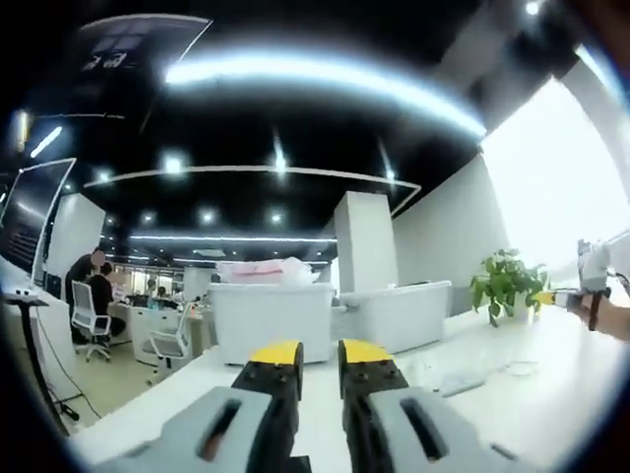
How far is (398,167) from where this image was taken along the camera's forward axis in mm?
2997

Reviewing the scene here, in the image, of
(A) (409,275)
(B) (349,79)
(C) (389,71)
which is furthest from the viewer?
(A) (409,275)

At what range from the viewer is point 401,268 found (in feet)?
13.719

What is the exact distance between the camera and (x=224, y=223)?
441.4 centimetres

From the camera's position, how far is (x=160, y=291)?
11.857 ft

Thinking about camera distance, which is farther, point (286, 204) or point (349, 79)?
point (286, 204)

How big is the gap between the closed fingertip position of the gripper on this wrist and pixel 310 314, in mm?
538

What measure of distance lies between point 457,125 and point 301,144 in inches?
85.04

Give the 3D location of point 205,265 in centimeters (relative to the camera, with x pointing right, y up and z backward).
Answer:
(-360.7, -78.3, -566.5)

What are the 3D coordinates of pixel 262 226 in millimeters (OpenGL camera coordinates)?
(-1392, 328, -4706)

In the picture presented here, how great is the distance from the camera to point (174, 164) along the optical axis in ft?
7.643

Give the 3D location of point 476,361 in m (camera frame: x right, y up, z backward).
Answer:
(0.406, -0.316, -0.358)

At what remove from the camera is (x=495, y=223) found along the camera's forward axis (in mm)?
1965

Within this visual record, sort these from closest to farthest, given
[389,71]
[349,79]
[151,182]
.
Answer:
[349,79], [389,71], [151,182]

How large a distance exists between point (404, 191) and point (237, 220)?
3525 mm

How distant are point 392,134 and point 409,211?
2028mm

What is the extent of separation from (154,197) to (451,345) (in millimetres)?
4796

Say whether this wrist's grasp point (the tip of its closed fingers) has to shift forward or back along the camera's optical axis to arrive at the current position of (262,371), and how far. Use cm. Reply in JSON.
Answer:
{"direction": "back", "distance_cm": 5.2}

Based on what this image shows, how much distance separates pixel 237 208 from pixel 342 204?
2.099m

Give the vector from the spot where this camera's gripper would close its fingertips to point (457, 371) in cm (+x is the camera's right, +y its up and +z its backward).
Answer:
(32.6, -26.2, -21.8)

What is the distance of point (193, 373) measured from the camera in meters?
0.413

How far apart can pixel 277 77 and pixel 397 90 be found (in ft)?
3.900

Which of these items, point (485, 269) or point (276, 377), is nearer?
point (276, 377)

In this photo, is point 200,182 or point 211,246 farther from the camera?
point 211,246

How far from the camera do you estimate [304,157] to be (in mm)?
2816

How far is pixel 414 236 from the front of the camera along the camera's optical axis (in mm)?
3777

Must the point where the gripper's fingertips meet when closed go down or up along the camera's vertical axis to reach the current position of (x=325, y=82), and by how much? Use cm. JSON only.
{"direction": "up", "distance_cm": 168.8}
